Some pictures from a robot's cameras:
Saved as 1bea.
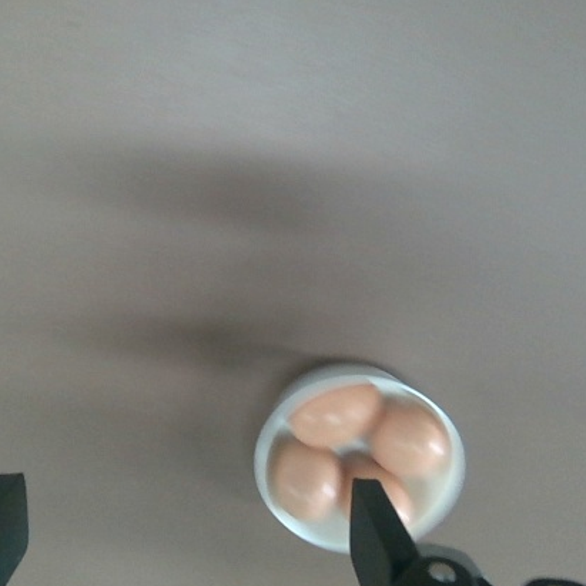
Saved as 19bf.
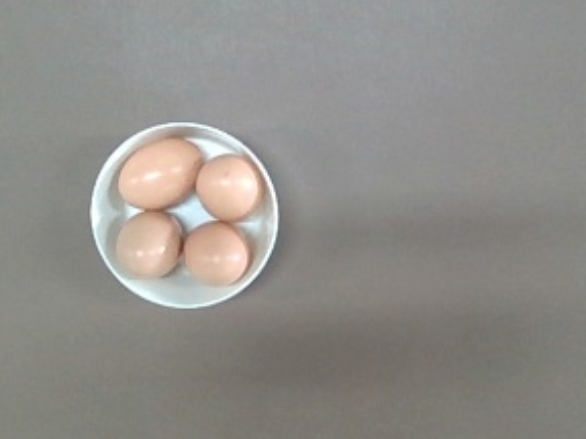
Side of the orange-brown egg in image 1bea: right.
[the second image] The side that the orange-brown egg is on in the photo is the left.
